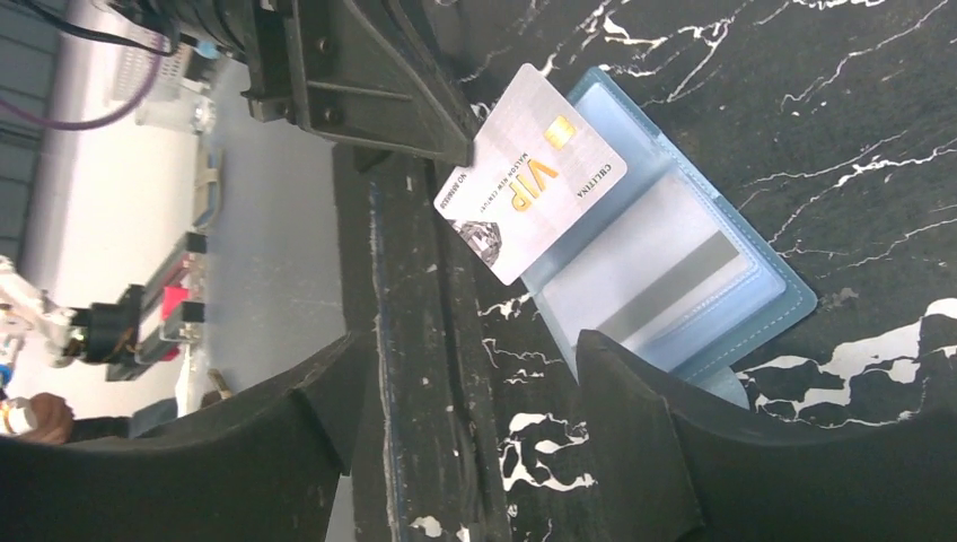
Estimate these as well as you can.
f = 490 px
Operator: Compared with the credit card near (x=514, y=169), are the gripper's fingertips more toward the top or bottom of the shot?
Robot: bottom
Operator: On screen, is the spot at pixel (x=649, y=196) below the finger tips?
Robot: no
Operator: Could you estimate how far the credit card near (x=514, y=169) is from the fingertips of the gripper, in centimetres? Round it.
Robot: about 8 cm
